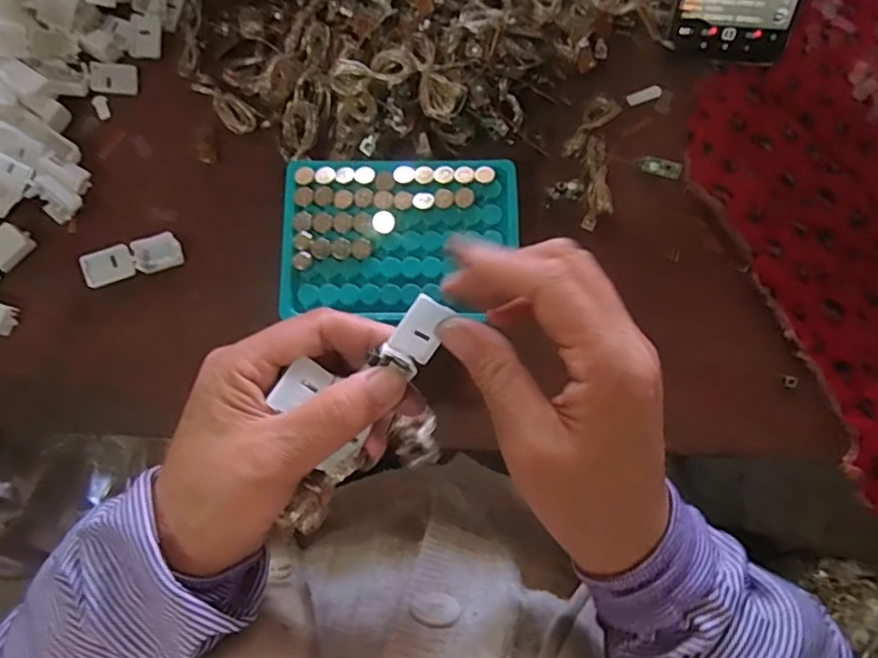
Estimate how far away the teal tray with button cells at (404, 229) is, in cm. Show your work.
Edges: (280, 241), (519, 241)
Actual span ≈ 13.7 cm
Span in pixels = 519 − 280 = 239 px
Focal length ≈ 590 px
Distance from the camera = focal length × actual span / span in pixels = 590 × 13.7 / 239 = 33.8 cm
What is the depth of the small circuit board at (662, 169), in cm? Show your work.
Edges: (638, 162), (681, 173)
Actual span ≈ 2.8 cm
Span in pixels = √((681 − 638)² + (173 − 162)²) = 44 px
Distance from the camera = focal length × actual span / span in pixels = 590 × 2.8 / 44 = 37.5 cm
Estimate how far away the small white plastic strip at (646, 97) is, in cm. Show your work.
Edges: (626, 102), (662, 89)
Actual span ≈ 2.6 cm
Span in pixels = √((662 − 626)² + (102 − 89)²) = 38 px
Distance from the camera = focal length × actual span / span in pixels = 590 × 2.6 / 38 = 40.4 cm
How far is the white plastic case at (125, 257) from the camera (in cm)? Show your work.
Edges: (82, 273), (181, 246)
Actual span ≈ 6.3 cm
Span in pixels = √((181 − 82)² + (273 − 246)²) = 103 px
Distance from the camera = focal length × actual span / span in pixels = 590 × 6.3 / 103 = 36.1 cm
